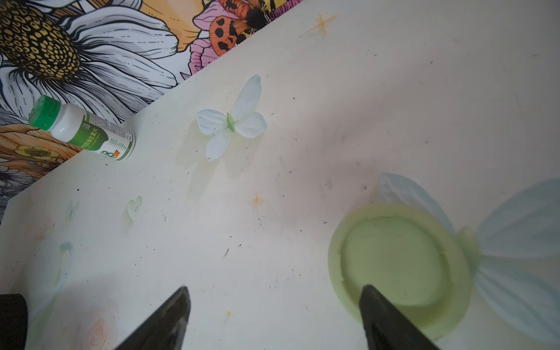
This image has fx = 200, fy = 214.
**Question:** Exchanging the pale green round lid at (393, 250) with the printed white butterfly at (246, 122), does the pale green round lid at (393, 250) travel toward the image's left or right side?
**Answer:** left

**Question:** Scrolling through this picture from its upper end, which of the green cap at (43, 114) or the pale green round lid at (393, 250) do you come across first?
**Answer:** the green cap

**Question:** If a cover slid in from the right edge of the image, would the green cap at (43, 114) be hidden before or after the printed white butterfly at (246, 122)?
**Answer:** after

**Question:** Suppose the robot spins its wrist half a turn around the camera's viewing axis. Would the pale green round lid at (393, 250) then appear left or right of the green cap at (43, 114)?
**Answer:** left

